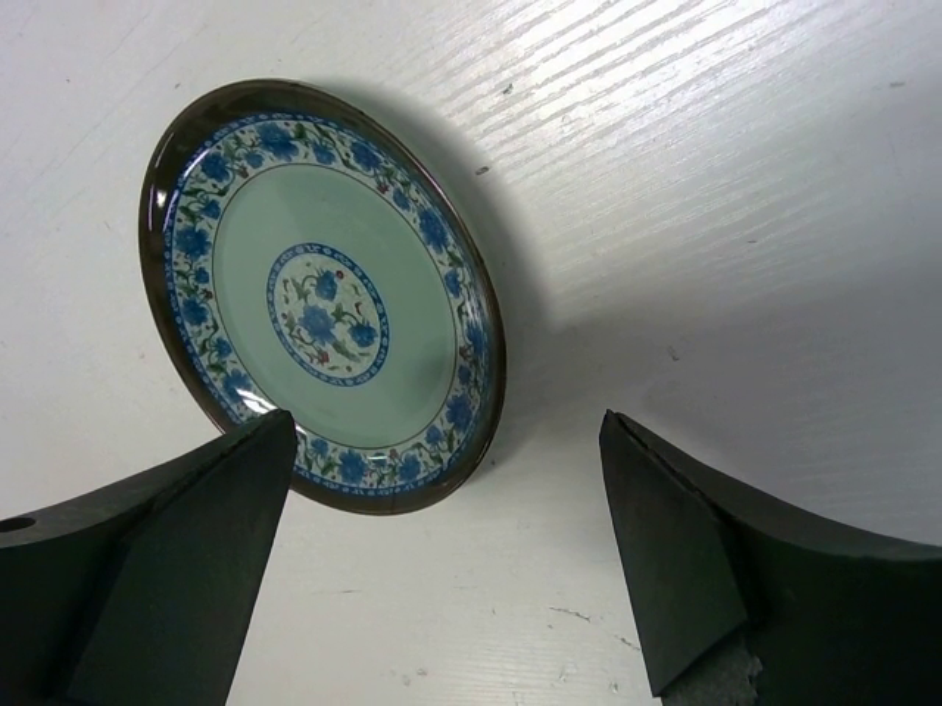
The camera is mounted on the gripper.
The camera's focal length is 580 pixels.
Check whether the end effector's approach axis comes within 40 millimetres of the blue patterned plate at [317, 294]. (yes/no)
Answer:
no
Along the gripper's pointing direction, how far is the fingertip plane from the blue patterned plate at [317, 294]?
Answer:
about 65 millimetres
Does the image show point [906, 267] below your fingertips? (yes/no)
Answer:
no
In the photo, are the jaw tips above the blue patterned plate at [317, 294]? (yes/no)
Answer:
no
